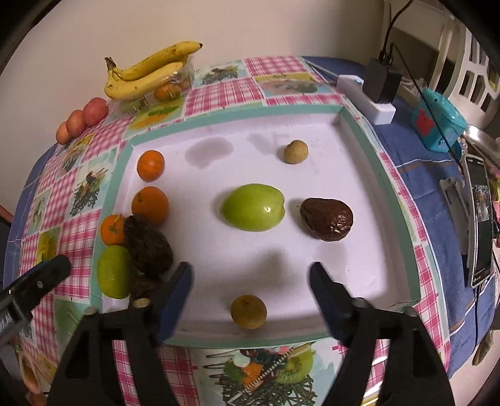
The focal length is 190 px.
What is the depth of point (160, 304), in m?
0.07
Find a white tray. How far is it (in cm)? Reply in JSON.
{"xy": [312, 131], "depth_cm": 20.9}
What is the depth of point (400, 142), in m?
0.20
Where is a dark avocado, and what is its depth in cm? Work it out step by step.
Position in the image: (327, 219)
Edges: (325, 241), (327, 198)
Size in pixels = √((327 - 325)² + (241 - 198)²) = 43 px
Actual size ≈ 3.3 cm
Distance = focal length × actual size / size in pixels = 190 × 3.3 / 43 = 14.6 cm
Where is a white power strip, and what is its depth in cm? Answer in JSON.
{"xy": [379, 112], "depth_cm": 20.0}
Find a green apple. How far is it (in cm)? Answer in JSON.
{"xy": [114, 271], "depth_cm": 12.9}
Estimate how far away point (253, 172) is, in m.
0.19
